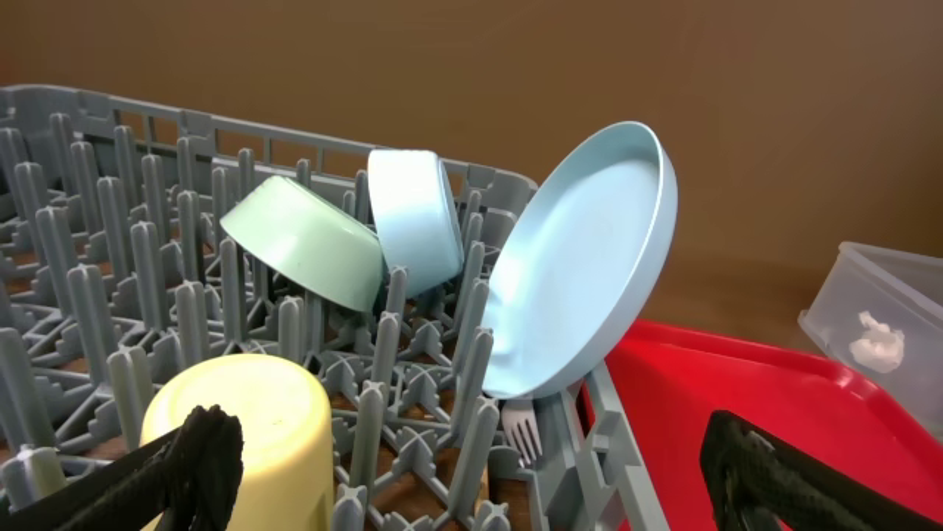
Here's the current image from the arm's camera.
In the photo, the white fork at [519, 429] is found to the right of the gripper.
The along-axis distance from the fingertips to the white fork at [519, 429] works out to 145mm.
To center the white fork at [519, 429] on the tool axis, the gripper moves 29mm right and 143mm down.
